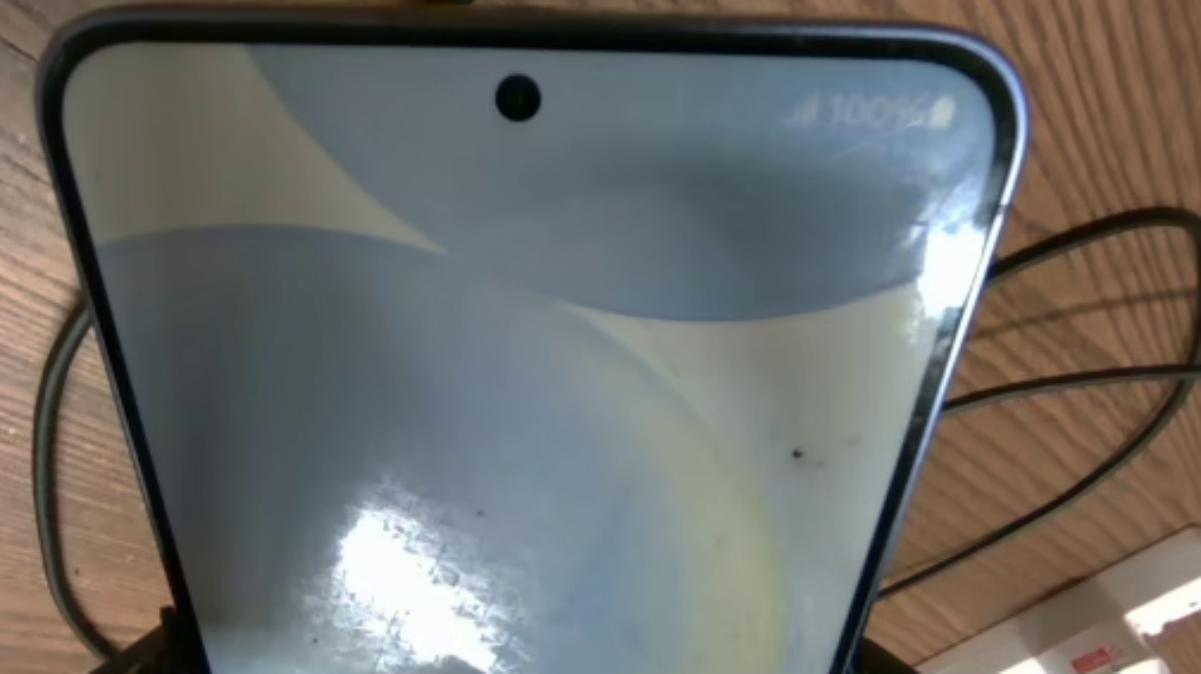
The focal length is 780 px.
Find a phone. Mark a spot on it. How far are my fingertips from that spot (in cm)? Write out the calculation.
Where the fingertips would meet: at (518, 671), depth: about 9.5 cm
Phone: at (532, 267), depth: about 6.6 cm
Forward = object depth - fingertip depth = 6.6 - 9.5 = -2.9 cm
Right of the fingertips: about 0.2 cm
Down from the fingertips: about -4.5 cm
Straight-line distance = sqrt(forward^2 + right^2 + down^2) = sqrt((-2.9)^2 + 0.2^2 + (-4.5)^2) = 5.4 cm
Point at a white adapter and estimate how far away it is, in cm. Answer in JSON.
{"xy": [1066, 644], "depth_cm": 40.8}
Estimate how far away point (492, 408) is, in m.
0.072
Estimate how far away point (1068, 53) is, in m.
0.176
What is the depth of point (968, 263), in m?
0.063
